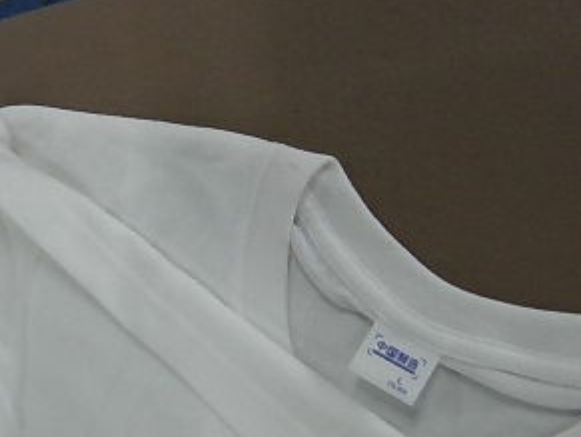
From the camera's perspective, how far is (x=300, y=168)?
40.5 cm

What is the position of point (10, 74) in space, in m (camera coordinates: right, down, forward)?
(-0.141, -0.073, 0.461)

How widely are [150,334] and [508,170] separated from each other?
0.17 metres

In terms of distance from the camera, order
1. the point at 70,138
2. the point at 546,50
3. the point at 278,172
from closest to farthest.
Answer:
the point at 546,50, the point at 278,172, the point at 70,138

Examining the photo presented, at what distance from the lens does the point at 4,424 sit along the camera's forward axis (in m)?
0.44

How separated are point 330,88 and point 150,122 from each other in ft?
0.29

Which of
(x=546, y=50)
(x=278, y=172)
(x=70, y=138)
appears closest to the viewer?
(x=546, y=50)

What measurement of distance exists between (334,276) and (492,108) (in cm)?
9.4

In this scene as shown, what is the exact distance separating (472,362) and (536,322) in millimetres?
29

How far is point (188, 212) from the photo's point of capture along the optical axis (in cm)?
42.0

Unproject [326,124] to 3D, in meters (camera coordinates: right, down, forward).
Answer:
(0.015, -0.041, 0.405)

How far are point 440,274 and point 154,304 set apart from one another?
0.427ft

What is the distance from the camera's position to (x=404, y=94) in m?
0.40

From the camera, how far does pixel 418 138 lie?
39.2cm

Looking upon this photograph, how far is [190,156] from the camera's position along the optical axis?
422 millimetres

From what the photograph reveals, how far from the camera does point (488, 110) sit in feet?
1.26

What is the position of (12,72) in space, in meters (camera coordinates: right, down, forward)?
(-0.140, -0.074, 0.461)

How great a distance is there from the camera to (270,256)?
406 millimetres

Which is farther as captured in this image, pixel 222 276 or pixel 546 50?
pixel 222 276

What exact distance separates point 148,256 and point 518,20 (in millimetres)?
189

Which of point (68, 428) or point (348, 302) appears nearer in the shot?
point (348, 302)

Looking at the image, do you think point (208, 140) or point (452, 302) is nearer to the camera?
point (452, 302)

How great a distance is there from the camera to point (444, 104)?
1.279 feet
